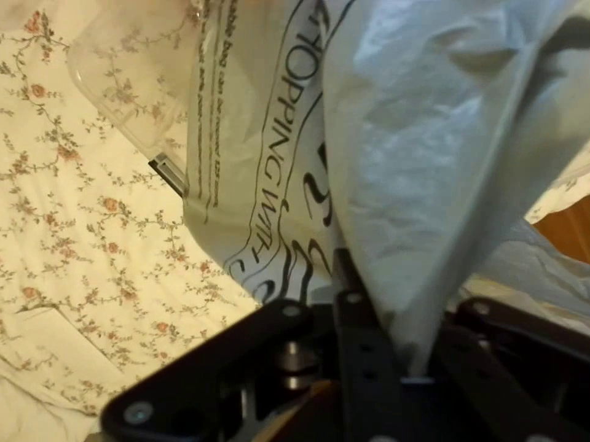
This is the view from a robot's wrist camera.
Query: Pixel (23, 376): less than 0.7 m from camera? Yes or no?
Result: No
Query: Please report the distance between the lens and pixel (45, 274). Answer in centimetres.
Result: 98.6 cm
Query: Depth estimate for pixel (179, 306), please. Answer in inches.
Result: 39.5 in
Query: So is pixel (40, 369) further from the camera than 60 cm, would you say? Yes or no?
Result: Yes
